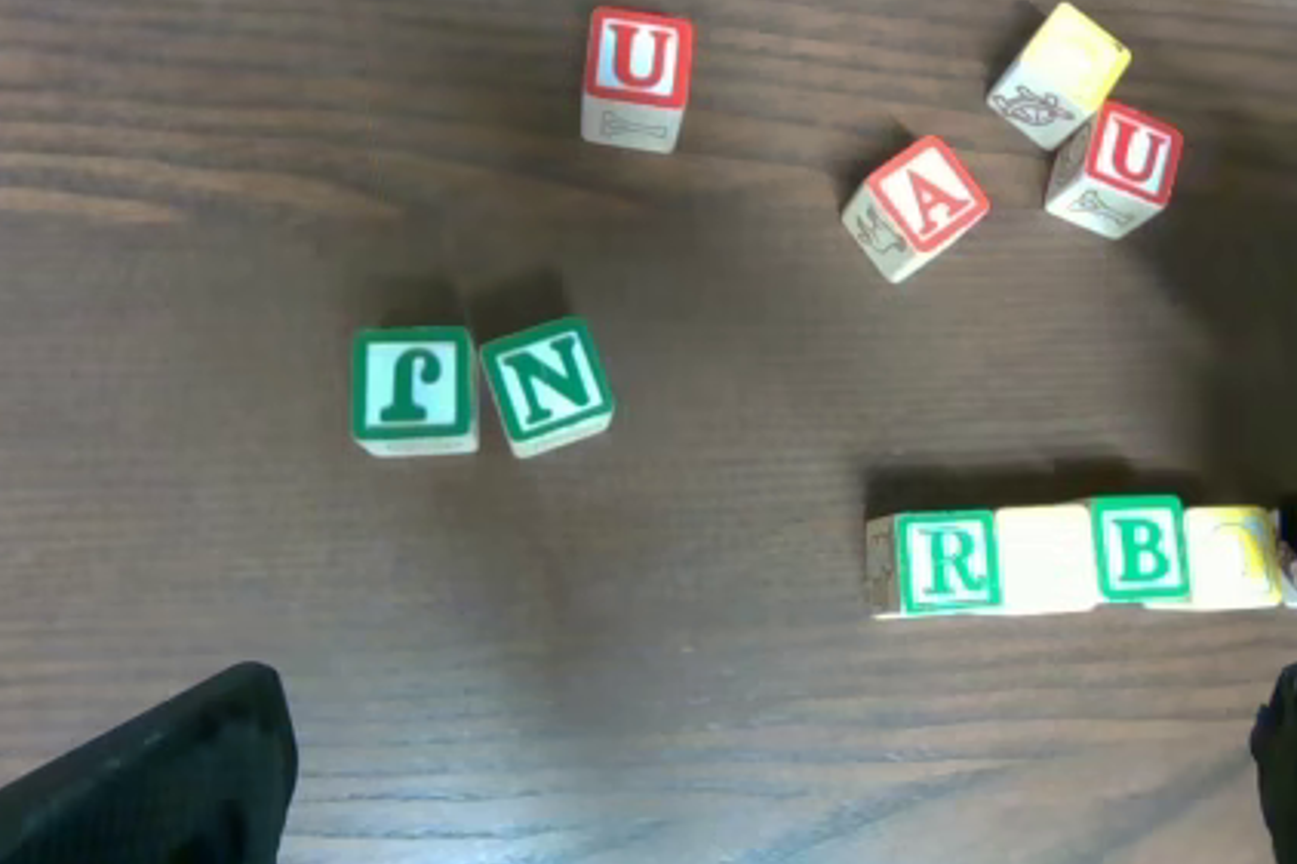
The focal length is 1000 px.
- How far is the yellow block at x=1077, y=56 from where the picture was taken? Measure in centimeters. Leave out the unit.
= 32.2
- The green cube at x=413, y=382 — how wide is it in reality? Measure in centimeters. Leave out the unit.
= 3.1
- How far is the green cube at x=413, y=382 from where the picture was taken? Measure in centimeters. Leave out the unit.
= 26.2
